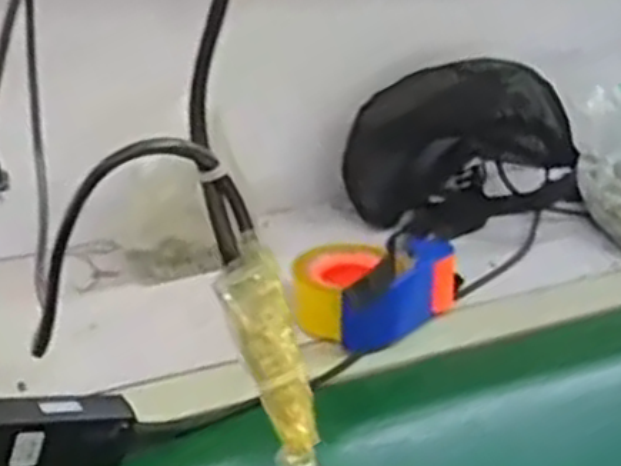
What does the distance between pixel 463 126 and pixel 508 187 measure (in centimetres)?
10.0

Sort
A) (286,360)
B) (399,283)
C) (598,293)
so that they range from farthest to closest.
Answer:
(598,293), (399,283), (286,360)

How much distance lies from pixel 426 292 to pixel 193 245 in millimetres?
234

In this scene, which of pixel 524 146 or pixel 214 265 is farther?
pixel 524 146

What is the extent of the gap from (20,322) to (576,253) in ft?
1.98

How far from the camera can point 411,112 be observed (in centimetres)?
105.0

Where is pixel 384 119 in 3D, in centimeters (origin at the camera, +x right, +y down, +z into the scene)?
(7.9, -12.2, 104.1)

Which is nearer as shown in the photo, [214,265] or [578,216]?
[214,265]

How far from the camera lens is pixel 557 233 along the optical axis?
1076mm

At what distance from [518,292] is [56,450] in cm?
54.1

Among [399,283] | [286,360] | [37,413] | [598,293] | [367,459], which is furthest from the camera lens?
[367,459]

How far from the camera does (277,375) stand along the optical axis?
273 millimetres

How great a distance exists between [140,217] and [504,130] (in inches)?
16.51

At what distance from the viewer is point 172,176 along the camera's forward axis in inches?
35.21

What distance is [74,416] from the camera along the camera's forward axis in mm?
676

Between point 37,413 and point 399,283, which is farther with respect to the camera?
point 399,283

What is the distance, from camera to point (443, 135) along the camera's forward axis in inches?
42.32

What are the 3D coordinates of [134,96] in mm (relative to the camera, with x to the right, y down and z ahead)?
(-156, -121, 845)

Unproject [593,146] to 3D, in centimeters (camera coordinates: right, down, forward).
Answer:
(32.5, -9.9, 112.9)

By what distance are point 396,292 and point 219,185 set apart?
612 millimetres

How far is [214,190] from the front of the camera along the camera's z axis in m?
0.26

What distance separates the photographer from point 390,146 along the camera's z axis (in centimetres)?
106.0

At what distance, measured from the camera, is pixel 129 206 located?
34.97 inches
